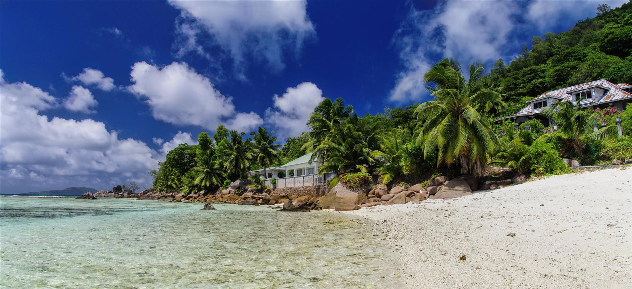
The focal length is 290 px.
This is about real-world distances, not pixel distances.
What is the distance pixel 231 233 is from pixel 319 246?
150 inches

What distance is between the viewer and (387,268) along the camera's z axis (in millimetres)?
5125

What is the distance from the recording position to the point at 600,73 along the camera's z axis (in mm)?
43812

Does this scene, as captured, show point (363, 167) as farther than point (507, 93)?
No

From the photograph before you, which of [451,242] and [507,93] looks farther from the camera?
[507,93]

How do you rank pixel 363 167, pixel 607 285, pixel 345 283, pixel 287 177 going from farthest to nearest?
pixel 287 177 > pixel 363 167 > pixel 345 283 > pixel 607 285

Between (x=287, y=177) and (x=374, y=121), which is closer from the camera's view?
(x=287, y=177)

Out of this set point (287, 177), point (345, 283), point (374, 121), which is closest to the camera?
point (345, 283)

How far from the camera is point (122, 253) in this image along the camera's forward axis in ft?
22.0

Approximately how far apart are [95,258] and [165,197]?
2152 inches

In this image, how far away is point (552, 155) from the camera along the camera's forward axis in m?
13.6

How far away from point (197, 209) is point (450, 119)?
68.2ft

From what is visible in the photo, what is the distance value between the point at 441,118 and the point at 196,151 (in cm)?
5094

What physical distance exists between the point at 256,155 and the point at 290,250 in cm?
3647

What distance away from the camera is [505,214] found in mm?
7562

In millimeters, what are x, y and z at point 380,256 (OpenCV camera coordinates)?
(1313, 2289, 5969)

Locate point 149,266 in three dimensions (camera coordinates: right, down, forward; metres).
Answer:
(-3.17, 2.34, 5.59)

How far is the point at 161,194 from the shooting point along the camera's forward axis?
69.7m

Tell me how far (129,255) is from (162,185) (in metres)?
71.1

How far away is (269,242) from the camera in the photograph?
7.77m

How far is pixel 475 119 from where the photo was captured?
1444cm

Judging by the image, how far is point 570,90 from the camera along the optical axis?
38562 millimetres

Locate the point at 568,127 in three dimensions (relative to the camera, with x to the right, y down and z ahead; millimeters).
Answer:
(15985, -1105, 18531)
